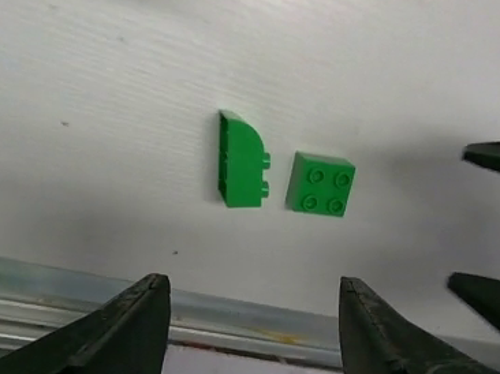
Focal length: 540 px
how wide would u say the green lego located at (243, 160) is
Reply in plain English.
0.027 meters wide.
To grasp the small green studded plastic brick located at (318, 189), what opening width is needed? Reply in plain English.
0.035 meters, roughly.
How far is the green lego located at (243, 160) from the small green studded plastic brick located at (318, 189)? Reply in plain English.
0.053 meters or so.
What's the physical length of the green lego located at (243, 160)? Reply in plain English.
Maybe 0.046 meters.
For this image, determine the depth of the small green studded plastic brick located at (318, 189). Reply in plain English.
About 0.309 meters.
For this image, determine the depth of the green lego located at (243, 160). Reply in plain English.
0.279 meters.
